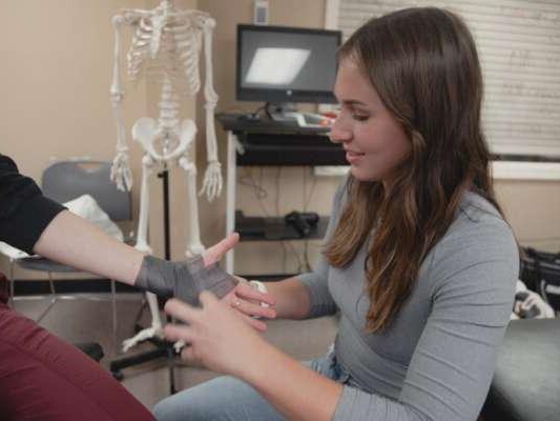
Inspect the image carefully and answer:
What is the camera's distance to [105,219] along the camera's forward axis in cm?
243

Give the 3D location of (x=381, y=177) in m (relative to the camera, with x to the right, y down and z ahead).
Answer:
(0.19, -0.06, 0.88)

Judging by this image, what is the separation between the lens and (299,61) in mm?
2517

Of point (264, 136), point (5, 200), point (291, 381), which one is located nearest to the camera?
point (291, 381)

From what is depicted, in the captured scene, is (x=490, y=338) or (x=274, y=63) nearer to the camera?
(x=490, y=338)

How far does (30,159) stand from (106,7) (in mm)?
950

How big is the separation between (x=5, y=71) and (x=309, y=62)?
166 centimetres

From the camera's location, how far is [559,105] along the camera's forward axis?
3.30m

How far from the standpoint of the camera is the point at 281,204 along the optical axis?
3025mm

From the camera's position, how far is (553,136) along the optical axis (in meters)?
3.35

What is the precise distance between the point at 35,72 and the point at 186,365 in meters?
1.79

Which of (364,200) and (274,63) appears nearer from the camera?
(364,200)

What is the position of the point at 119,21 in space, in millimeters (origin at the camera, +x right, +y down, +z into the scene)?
(-637, -747, 1846)

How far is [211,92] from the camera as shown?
6.58 feet

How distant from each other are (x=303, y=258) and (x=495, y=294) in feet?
8.21

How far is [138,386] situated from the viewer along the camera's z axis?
6.66 feet

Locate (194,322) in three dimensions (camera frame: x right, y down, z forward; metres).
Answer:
(-0.13, 0.17, 0.69)

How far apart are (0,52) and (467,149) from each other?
2.61m

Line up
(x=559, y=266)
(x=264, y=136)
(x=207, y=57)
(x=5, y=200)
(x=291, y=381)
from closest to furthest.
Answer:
(x=291, y=381) → (x=5, y=200) → (x=207, y=57) → (x=264, y=136) → (x=559, y=266)

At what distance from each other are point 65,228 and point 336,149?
1.66m

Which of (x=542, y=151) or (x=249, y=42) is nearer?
(x=249, y=42)

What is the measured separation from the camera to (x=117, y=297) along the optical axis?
9.34 ft

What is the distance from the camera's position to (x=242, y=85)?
2.49m
